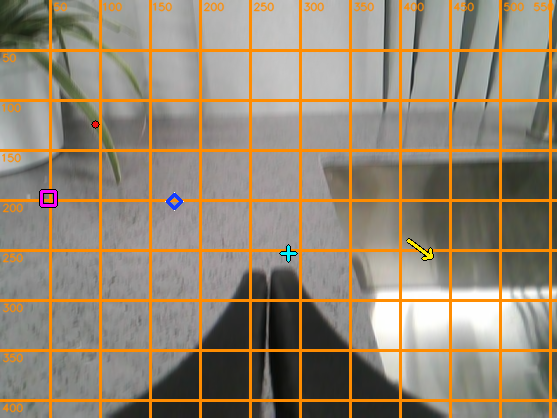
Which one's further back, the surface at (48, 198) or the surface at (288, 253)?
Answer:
surface at (48, 198)
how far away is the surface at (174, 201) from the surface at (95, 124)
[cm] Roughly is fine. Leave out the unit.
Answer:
11
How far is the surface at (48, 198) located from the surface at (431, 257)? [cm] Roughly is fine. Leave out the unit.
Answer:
47
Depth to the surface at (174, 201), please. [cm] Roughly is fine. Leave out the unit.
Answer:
39
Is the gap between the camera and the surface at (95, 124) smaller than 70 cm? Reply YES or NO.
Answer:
YES
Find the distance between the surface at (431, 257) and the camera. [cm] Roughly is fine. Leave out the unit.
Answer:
58
